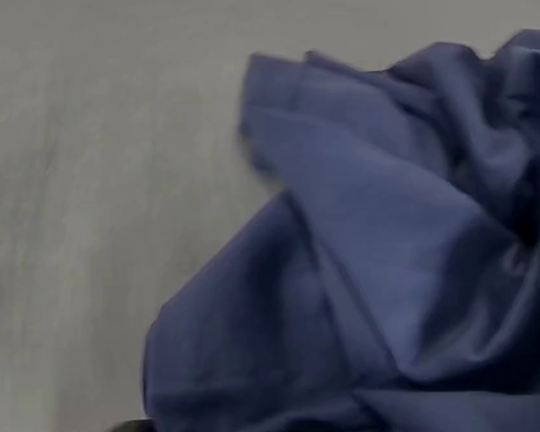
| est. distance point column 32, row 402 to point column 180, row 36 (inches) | 8.9 |
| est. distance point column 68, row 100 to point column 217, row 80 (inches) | 3.3 |
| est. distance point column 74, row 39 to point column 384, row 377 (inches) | 10.9 |
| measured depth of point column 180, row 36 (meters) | 0.222 |
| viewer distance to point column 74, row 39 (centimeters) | 21.9 |
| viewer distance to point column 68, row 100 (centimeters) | 17.9 |
